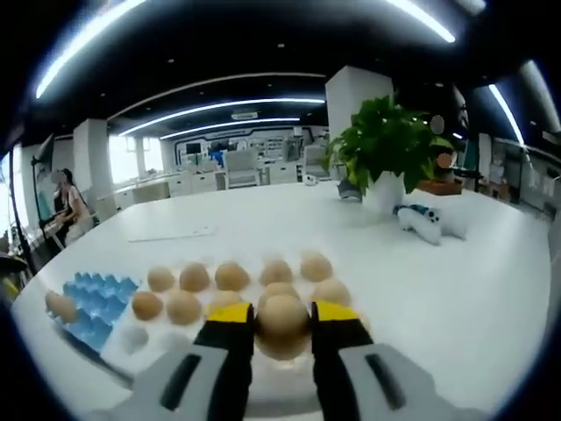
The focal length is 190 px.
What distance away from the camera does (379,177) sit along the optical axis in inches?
16.84

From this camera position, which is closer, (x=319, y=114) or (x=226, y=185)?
(x=226, y=185)

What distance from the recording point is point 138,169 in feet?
14.486

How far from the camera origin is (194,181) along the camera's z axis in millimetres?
2377

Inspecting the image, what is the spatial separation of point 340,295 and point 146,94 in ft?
15.243

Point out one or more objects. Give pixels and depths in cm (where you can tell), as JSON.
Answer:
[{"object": "blue tray", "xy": [91, 307]}, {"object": "potted plant", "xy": [386, 149], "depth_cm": 36.9}, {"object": "person", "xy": [68, 203]}, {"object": "white tray", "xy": [145, 344]}]

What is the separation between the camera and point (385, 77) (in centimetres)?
228.3

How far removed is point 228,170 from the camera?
239.9cm

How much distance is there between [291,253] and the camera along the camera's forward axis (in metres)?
0.330

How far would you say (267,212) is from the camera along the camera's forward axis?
559 mm

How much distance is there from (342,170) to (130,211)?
269.9 centimetres

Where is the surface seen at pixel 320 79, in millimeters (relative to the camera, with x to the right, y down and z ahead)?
(845, -3104, 3234)

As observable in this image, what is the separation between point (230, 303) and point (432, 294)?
263mm

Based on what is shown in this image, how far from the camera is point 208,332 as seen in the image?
65 mm

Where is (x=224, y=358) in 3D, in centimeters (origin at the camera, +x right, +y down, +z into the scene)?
(-2.1, 5.0, 4.9)

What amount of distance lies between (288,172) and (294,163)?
174 millimetres

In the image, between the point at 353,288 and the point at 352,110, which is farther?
the point at 352,110

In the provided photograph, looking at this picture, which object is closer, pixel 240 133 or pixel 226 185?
pixel 226 185
